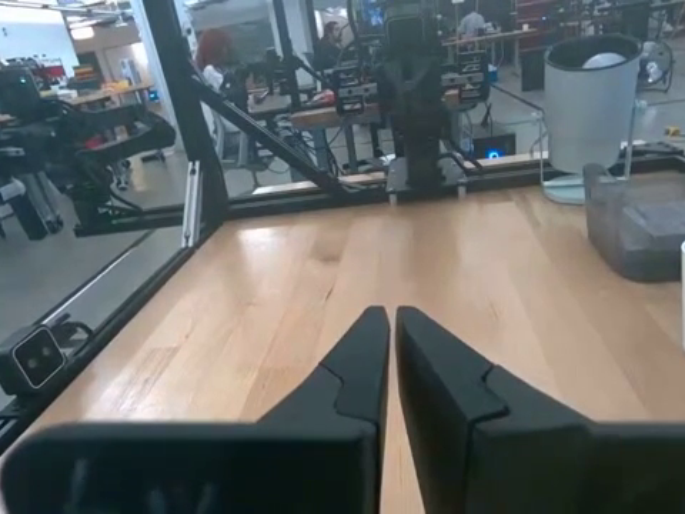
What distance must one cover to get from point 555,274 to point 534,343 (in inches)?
5.09

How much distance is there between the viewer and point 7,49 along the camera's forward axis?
340.3cm

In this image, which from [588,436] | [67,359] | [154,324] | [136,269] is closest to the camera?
[588,436]

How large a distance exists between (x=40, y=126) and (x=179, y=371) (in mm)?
566

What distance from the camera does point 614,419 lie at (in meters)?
0.296

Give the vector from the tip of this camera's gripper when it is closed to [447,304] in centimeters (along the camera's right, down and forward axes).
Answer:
(9.2, 2.9, 35.0)

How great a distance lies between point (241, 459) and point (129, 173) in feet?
3.132

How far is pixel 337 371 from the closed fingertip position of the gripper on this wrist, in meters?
0.039

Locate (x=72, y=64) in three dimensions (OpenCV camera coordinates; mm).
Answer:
(-2179, -1547, 3730)

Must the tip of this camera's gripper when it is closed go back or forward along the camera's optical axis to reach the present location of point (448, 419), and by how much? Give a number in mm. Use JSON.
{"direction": "back", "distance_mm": 38}

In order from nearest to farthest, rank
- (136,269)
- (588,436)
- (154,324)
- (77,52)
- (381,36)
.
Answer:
1. (588,436)
2. (154,324)
3. (381,36)
4. (136,269)
5. (77,52)

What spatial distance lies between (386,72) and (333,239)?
0.237 metres

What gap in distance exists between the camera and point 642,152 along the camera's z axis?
27.74 inches

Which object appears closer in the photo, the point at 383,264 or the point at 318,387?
the point at 318,387

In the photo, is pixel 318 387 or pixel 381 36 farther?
pixel 381 36

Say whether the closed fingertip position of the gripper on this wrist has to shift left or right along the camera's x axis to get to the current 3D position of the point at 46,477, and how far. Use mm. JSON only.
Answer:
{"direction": "left", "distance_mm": 34}

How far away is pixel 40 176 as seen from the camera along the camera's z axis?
790 millimetres

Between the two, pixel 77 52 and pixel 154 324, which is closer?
pixel 154 324

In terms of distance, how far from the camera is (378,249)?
0.616m

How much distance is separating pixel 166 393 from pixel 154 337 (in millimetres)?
108

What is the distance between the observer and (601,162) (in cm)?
60.2

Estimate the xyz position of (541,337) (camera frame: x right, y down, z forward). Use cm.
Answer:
(16.8, 6.8, 38.8)

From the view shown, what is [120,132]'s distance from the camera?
867 mm

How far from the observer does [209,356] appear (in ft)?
1.437

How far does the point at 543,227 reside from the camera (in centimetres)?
60.0

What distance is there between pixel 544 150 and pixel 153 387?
0.660 metres

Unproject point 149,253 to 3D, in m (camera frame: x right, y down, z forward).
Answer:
(-0.316, -0.006, 0.760)
